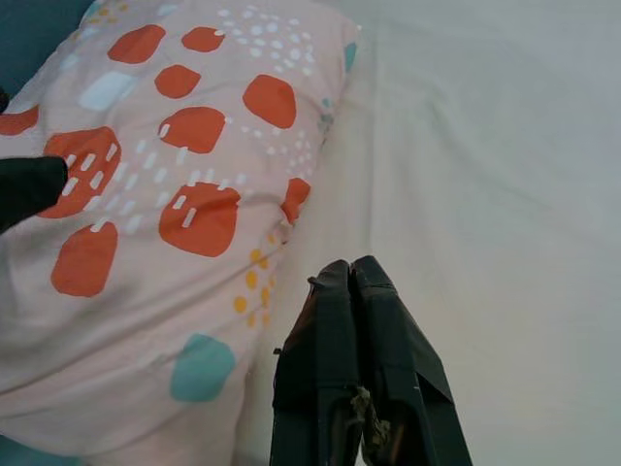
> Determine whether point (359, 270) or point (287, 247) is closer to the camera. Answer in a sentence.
Of point (359, 270) and point (287, 247), the shallower in depth is point (359, 270).
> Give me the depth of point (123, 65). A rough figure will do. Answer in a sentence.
The distance from the camera to point (123, 65) comes out to 38 centimeters.
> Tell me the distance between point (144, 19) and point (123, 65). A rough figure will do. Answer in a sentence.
The 3D distance between point (144, 19) and point (123, 65) comes to 9 centimeters.
